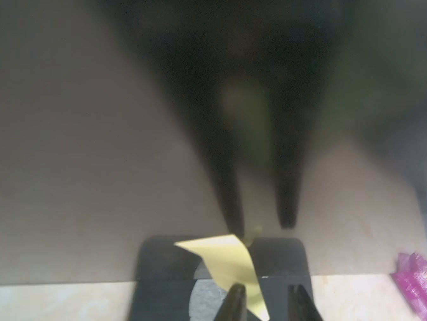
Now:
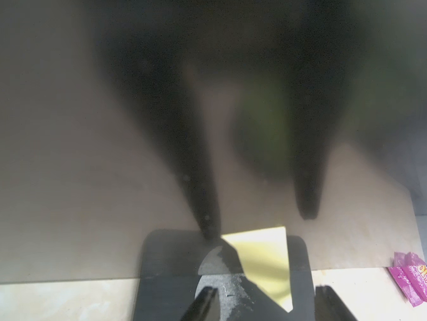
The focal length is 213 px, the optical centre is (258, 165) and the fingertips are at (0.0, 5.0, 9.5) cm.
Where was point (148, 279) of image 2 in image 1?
[145, 282]
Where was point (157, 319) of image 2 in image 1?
[153, 319]
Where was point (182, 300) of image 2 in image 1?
[178, 302]
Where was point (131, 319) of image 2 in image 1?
[127, 319]
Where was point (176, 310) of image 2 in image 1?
[171, 311]
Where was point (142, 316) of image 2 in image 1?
[138, 316]
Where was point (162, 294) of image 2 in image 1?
[158, 296]
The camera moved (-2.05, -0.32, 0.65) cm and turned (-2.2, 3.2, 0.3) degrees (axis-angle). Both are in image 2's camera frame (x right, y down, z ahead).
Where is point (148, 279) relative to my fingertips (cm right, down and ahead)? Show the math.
Match in image 1: (145, 282)
Lens distortion: small
Without the rotation = (145, 282) rotated by (2.2, -3.2, -0.3) degrees = (132, 276)
Shift in x = 132 - 148 = -16 px
Pixels from centre = 132 - 258 = -126 px
Depth = (focal length * move right - pixels from centre * move ahead) / shift = (213 * (-2.05) - (-126) * 0.65) / (-16) = (-436.65 - (-81.9)) / (-16) = -354.75 / (-16) = 22.2 cm
Right of the camera: about -11.5 cm
Down from the camera: about 11.2 cm
Offset = (right, down, depth) - fingertips = (-11.5, 11.2, 22.2) - (0.0, 5.0, 9.5) = (-11.5, 6.2, 12.7) cm
Between the fingers? no
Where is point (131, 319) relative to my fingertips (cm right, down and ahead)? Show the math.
Match in image 1: (127, 319)
Lens distortion: small
Without the rotation = (127, 319) rotated by (2.2, -3.2, -0.3) degrees = (115, 313)
Shift in x = 115 - 131 = -16 px
Pixels from centre = 115 - 258 = -143 px
Depth = (focal length * move right - pixels from centre * move ahead) / shift = (213 * (-2.05) - (-143) * 0.65) / (-16) = (-436.65 - (-92.95)) / (-16) = -343.7 / (-16) = 21.5 cm
Right of the camera: about -12.9 cm
Down from the camera: about 14.5 cm
Offset = (right, down, depth) - fingertips = (-12.9, 14.5, 21.5) - (0.0, 5.0, 9.5) = (-12.9, 9.5, 12.0) cm
Between the fingers? no
